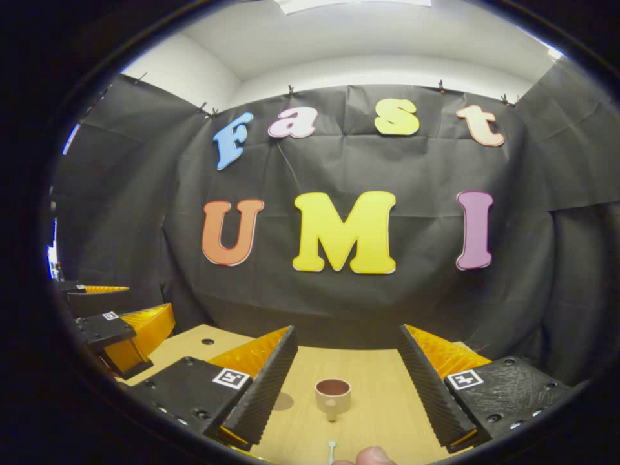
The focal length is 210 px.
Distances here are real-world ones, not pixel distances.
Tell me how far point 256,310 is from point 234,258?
0.797ft

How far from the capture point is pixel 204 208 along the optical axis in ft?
2.86

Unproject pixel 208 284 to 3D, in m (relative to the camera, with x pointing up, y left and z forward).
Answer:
(-0.243, 0.450, 0.790)

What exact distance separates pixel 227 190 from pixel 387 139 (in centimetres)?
73.3

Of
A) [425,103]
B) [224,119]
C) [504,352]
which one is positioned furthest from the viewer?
[224,119]

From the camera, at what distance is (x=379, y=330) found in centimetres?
63.0

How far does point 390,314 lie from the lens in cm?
62.0

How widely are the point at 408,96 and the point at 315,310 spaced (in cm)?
118.7

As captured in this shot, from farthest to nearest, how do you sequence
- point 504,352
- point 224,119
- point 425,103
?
1. point 224,119
2. point 425,103
3. point 504,352

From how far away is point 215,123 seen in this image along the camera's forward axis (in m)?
0.99

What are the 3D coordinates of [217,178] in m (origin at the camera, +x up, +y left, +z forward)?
(0.288, 0.455, 0.891)

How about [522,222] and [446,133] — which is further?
[446,133]

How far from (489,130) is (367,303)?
1042 millimetres

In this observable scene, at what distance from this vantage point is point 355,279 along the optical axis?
0.67 meters

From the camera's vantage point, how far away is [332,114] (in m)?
0.82

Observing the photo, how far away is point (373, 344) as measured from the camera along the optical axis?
2.085ft

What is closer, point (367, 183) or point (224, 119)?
point (367, 183)

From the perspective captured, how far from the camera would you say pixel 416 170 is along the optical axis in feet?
2.21

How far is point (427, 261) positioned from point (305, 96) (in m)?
1.07

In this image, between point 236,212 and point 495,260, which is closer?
point 495,260

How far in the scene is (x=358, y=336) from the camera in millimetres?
648

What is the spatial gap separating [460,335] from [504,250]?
424 mm

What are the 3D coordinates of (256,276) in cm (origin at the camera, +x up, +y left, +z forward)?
(-18.3, 20.7, 75.2)
